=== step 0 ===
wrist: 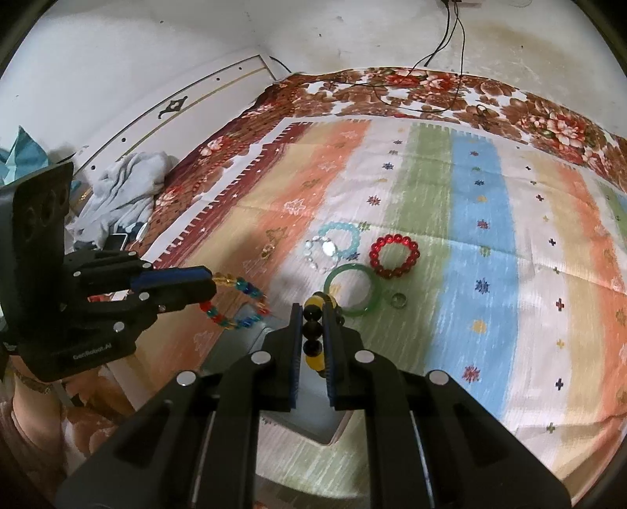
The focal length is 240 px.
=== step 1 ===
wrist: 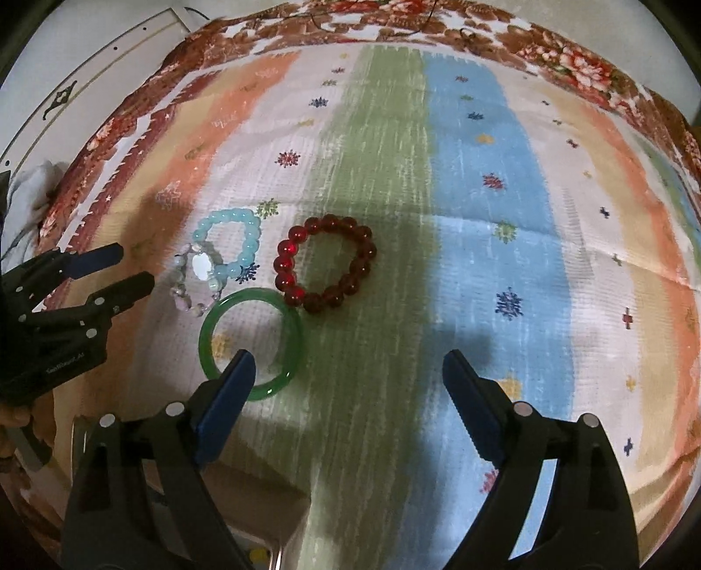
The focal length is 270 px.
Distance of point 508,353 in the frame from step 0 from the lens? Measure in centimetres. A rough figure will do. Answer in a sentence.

I'd say 19 centimetres.

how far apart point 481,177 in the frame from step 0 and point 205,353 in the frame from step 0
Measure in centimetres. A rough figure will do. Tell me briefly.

About 56 centimetres.

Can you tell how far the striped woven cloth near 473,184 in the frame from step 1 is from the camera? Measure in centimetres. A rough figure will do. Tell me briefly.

Estimated at 20 centimetres.

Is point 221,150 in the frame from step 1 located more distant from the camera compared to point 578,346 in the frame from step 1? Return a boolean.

true

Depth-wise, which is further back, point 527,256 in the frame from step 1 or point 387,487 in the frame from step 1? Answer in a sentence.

Point 527,256 in the frame from step 1 is the more distant one.

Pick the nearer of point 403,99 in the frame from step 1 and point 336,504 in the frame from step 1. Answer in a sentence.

Pretty sure it's point 336,504 in the frame from step 1.

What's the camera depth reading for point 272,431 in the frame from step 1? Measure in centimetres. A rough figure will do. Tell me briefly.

Depth: 14 centimetres.

